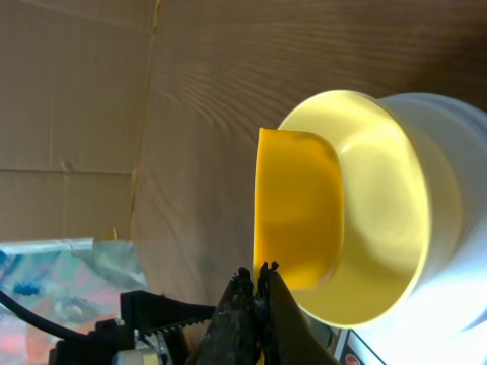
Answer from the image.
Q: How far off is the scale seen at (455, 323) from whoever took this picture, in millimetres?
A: about 160 millimetres
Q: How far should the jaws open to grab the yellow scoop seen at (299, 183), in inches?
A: about 1.2 inches
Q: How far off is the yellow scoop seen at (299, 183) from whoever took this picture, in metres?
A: about 0.111 metres
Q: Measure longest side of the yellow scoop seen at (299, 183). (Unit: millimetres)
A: about 54 millimetres
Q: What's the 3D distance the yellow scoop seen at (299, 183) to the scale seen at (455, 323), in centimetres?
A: about 12.0 centimetres
